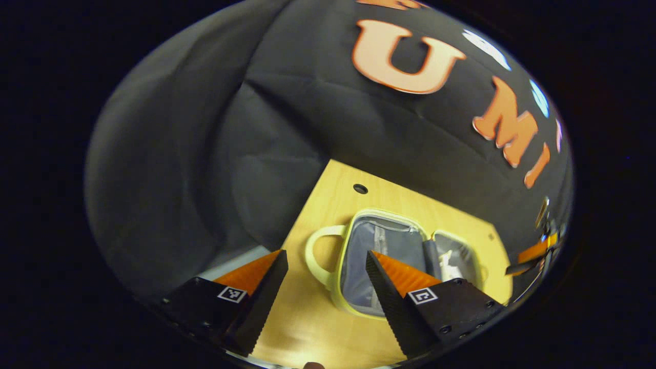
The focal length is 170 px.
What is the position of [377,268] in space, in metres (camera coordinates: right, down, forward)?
(0.042, 0.076, 0.115)

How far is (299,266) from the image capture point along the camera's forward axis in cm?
28.2

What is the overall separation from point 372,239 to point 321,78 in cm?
54.0

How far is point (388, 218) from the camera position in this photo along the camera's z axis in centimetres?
39.9

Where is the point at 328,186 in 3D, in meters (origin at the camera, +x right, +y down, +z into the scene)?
(0.004, -0.003, 0.544)

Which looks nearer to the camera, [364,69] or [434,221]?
[364,69]

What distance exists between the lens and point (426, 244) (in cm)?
34.1

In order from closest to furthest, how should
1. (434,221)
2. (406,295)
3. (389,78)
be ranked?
(406,295) < (389,78) < (434,221)

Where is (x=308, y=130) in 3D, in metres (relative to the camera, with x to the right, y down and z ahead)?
(-0.068, -0.241, 0.578)

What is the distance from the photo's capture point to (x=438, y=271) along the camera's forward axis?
0.263 meters

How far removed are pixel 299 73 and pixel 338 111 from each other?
0.202 m

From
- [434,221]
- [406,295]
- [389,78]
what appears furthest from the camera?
[434,221]

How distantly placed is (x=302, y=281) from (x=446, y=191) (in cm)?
69.8

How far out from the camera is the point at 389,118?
1.508 feet

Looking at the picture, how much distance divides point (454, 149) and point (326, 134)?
48.6cm

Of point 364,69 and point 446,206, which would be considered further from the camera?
point 446,206

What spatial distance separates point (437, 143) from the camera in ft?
1.513

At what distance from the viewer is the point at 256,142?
579mm

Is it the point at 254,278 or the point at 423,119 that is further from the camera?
the point at 423,119

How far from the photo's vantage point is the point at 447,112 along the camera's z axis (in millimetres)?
364

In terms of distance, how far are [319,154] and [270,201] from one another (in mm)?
327

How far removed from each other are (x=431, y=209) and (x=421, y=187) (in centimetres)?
12.1

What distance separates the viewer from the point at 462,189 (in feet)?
1.814
